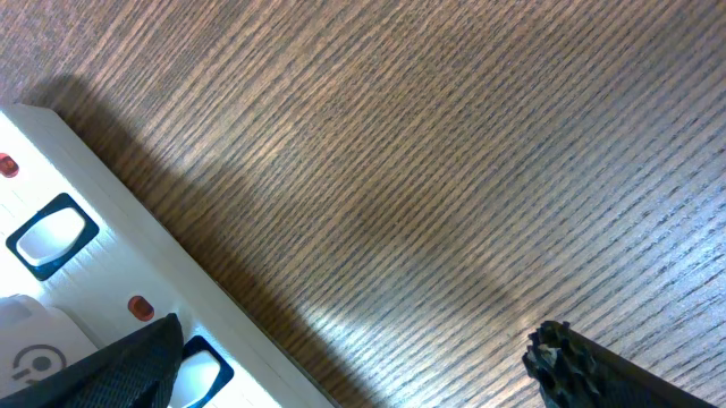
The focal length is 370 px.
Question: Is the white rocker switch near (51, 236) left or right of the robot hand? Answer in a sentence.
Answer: Aligning the TCP with the white rocker switch near (51, 236) requires a shift to the left.

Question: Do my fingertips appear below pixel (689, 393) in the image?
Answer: No.

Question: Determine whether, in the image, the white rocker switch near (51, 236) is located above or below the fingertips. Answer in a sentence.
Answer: The white rocker switch near (51, 236) appears above the fingertips in the image.

